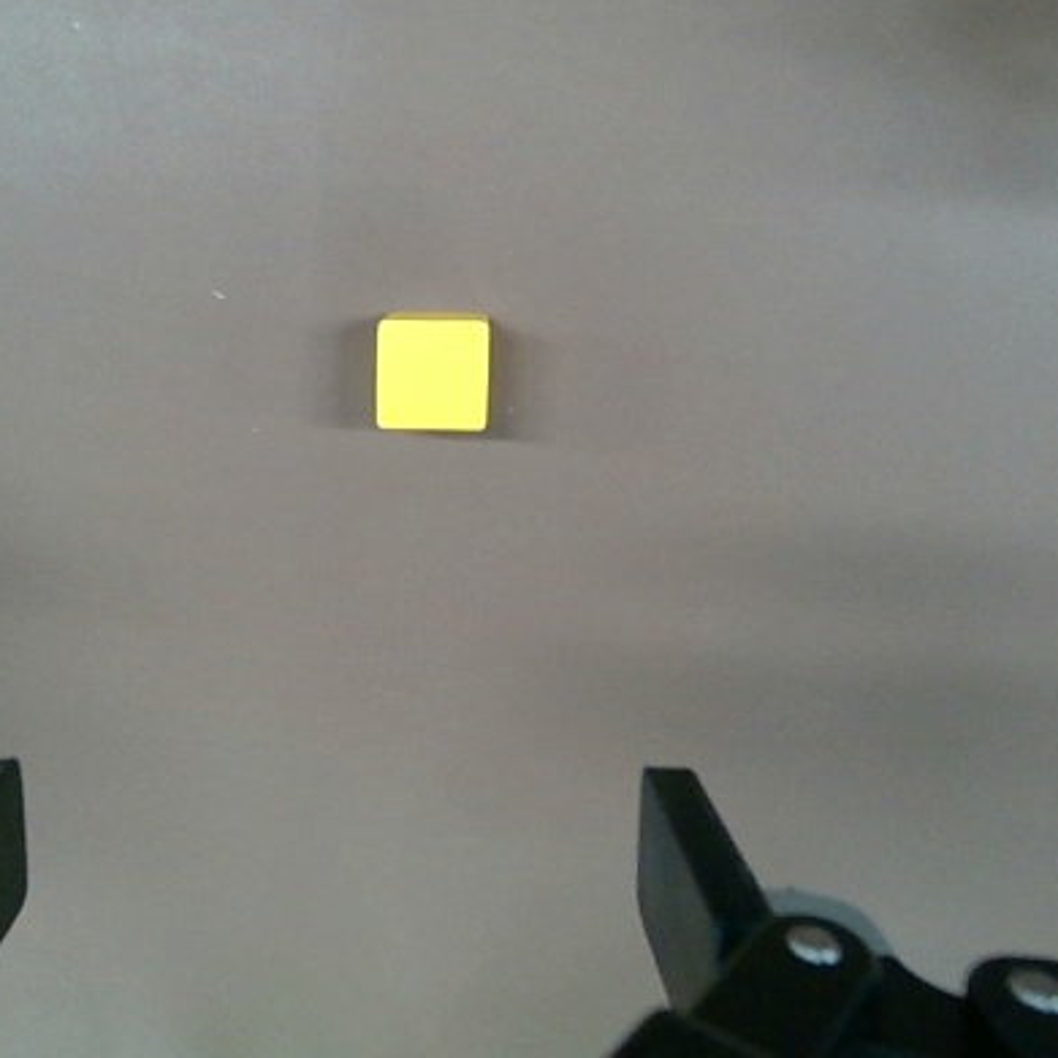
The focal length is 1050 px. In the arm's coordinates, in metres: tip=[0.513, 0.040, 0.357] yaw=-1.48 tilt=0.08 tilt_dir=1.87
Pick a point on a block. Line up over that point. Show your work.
Block: at (429, 378)
Spot straight below the gripper: (438, 434)
Offset right in the picture ~ -0.002 m
Offset up in the picture ~ 0.033 m
Picture right, in the arm's axes = (cos(yaw), sin(yaw)) = (cos(-1.48), sin(-1.48)) = (0.091, -0.996)
Picture up, in the arm's axes = (-sin(yaw), cos(yaw)) = (0.996, 0.091)
Move = offset right * picture right + offset up * picture up = -0.002 * (0.091, -0.996) + 0.033 * (0.996, 0.091) = (0.033, 0.005) m
New position = tip + move = (0.513, 0.040) + (0.033, 0.005) = (0.546, 0.045) m
Length of the move = sqrt(0.033**2 + 0.005**2) = 0.033 m
Lined up to begin with (within 0.02 m)? 0.033 >= 0.02, so no
